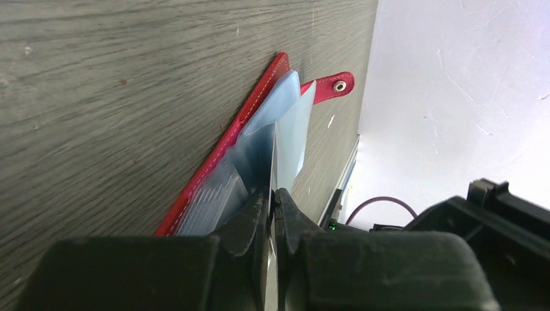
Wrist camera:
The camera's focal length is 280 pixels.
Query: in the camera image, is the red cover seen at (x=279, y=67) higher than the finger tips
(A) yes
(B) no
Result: (A) yes
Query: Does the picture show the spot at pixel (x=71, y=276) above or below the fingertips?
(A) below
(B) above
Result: (A) below
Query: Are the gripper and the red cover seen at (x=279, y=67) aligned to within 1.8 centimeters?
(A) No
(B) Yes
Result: (A) No
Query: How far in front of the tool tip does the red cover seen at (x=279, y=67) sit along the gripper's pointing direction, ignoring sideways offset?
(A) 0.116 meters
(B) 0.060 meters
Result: (B) 0.060 meters
